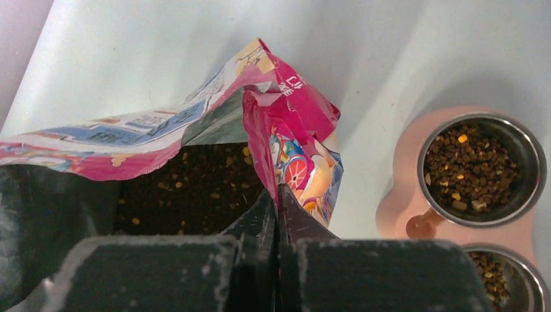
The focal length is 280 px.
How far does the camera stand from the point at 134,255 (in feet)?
0.111

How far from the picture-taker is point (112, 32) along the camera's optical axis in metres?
0.452

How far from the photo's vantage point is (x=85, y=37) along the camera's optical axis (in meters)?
0.460

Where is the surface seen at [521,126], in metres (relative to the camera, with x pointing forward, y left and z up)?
(0.308, -0.271, 0.033)

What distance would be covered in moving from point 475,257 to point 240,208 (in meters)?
0.295

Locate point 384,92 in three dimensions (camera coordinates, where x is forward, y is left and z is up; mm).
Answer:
(385, -147, 88)

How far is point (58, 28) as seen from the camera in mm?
468

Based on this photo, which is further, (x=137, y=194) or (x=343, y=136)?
(x=343, y=136)

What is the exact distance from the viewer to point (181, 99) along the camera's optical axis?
43.2cm

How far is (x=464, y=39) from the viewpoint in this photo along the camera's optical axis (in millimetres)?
369

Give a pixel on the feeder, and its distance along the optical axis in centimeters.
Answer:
(403, 195), 35.1 centimeters

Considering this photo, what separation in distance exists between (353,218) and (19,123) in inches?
22.78

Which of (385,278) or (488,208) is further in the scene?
(488,208)

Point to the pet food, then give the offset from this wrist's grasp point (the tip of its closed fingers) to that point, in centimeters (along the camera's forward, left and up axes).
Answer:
(188,188), offset (17.8, 10.4, -2.0)

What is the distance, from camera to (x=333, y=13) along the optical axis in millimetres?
397

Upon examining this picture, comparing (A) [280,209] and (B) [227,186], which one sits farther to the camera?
(B) [227,186]

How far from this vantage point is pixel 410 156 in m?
0.344

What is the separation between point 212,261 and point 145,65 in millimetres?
482

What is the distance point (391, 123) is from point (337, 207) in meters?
0.138
